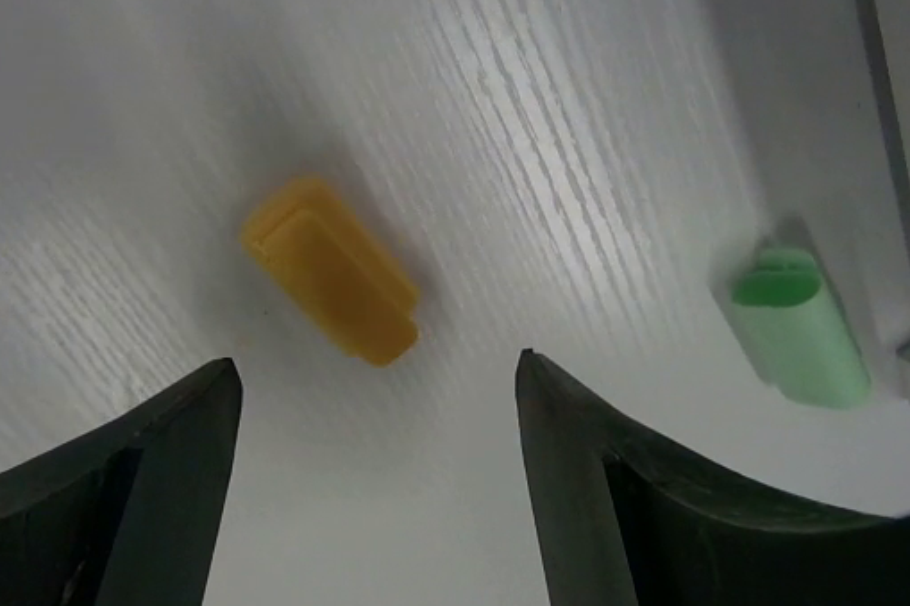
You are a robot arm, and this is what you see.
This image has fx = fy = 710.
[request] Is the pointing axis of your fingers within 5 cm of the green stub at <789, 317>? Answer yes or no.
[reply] no
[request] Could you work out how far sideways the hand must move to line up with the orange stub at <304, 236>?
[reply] My estimate is 1.6 cm to the left.
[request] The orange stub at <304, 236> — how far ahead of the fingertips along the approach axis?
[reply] Approx. 2.4 cm.
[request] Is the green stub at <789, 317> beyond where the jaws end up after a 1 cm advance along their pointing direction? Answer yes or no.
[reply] yes
